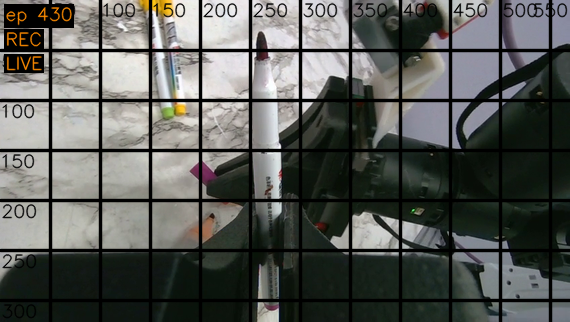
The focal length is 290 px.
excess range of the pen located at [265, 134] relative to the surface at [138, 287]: 2.4 in
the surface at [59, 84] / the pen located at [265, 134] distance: 7.7 in
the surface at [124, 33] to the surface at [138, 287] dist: 11.1 in
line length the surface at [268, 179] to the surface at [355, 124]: 2.7 in
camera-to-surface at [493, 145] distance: 5.8 in
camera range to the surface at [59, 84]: 8.0 in
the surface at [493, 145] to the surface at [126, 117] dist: 9.9 in
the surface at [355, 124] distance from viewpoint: 5.9 in
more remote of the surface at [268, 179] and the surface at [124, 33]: the surface at [124, 33]
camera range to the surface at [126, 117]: 9.2 in
